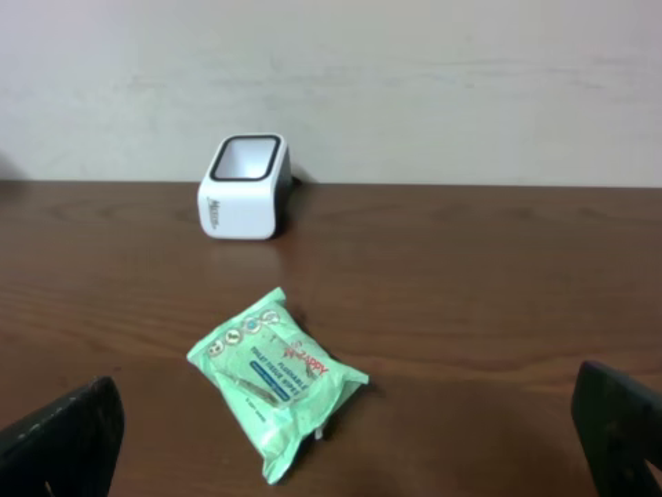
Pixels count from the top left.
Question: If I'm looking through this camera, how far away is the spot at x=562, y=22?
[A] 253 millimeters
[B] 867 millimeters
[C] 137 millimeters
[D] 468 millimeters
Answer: D

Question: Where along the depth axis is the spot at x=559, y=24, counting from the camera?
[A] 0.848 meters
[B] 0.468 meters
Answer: B

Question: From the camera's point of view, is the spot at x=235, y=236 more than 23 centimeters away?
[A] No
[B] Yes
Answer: B

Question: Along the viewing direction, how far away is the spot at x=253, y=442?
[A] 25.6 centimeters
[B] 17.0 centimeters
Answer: A

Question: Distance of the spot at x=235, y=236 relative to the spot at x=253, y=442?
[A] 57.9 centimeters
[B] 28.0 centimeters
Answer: B

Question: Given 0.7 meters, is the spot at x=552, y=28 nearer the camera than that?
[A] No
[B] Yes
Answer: B

